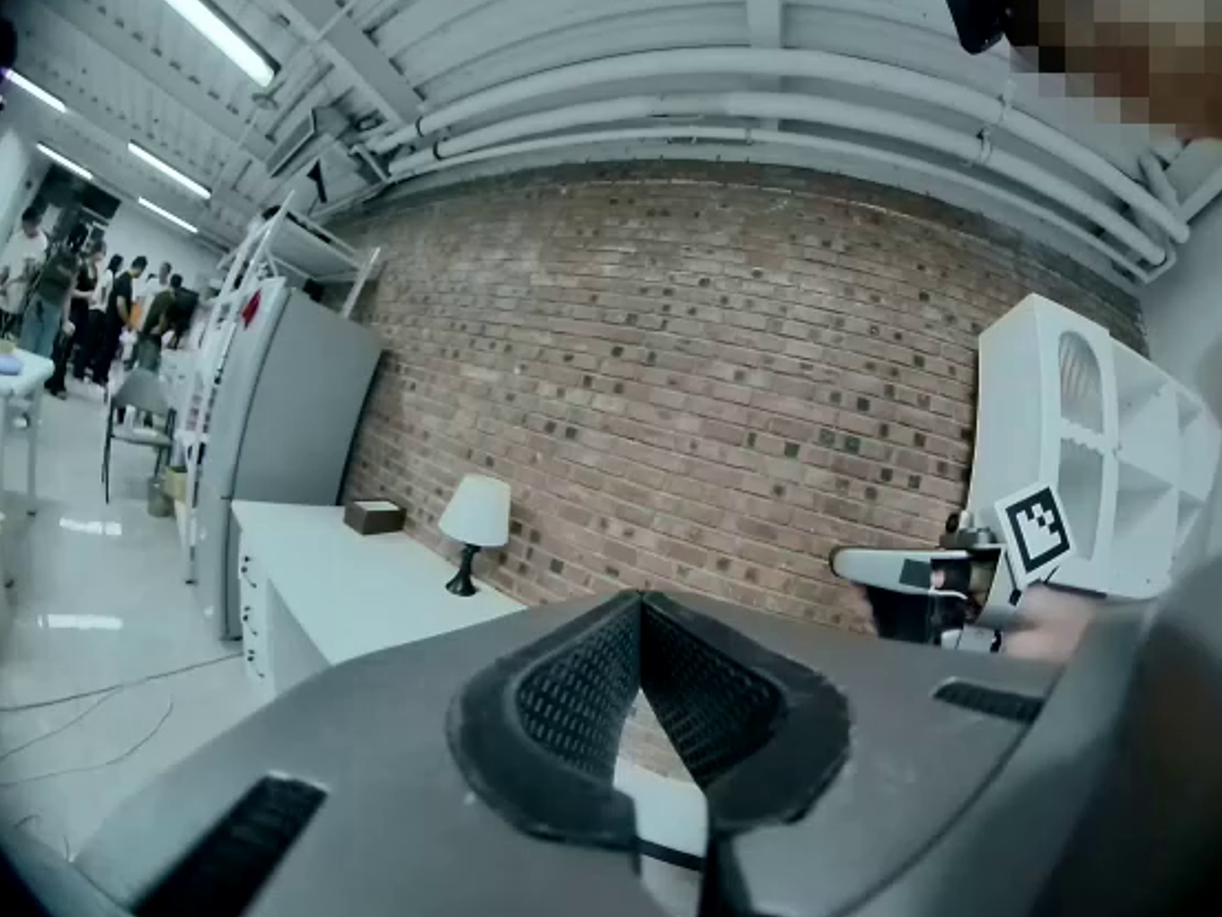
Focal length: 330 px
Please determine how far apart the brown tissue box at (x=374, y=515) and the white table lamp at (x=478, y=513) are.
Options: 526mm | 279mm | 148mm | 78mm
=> 526mm
